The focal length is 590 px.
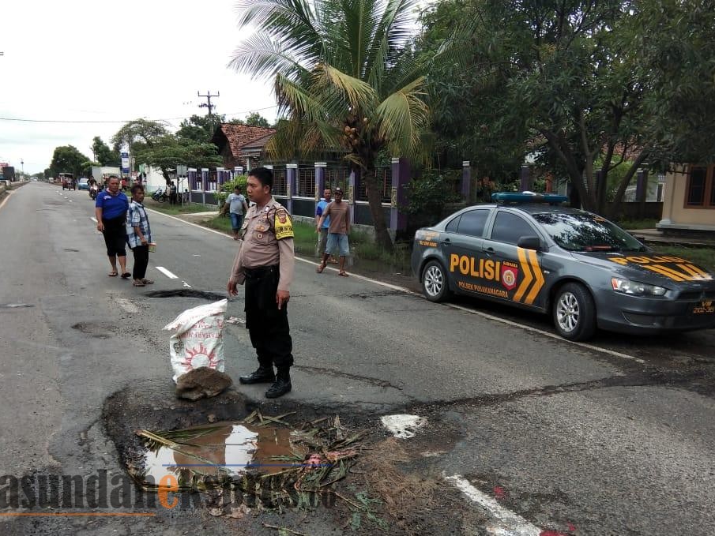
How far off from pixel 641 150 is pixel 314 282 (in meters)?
6.83

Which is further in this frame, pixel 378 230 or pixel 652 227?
pixel 652 227

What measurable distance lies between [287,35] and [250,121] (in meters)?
56.7

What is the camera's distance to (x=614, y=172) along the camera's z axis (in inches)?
952

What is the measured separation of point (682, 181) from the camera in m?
18.1

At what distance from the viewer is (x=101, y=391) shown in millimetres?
4680

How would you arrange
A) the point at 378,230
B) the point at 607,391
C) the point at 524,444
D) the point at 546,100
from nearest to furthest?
the point at 524,444, the point at 607,391, the point at 546,100, the point at 378,230

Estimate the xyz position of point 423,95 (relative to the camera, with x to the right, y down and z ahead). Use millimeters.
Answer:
(1398, -3673, 12591)

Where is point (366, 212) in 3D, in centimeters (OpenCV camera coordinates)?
(29, -170, 1814)

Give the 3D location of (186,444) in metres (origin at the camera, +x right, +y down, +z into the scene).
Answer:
(-1.11, 1.15, 3.84)

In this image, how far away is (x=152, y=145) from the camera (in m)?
50.4

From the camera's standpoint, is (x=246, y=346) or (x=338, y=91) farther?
(x=338, y=91)

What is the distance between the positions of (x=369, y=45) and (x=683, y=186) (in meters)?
11.2

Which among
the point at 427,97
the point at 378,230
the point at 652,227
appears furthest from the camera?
the point at 652,227

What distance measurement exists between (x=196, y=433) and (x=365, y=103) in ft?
31.5

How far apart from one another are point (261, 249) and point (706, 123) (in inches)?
225

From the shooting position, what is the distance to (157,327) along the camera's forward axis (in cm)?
679

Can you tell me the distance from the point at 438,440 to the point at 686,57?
5.51 metres

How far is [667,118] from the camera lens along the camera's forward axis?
24.2 ft

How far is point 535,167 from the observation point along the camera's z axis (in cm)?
1551

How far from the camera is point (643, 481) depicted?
3465 mm

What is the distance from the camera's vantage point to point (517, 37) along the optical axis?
10346 mm

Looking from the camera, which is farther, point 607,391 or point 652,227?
point 652,227
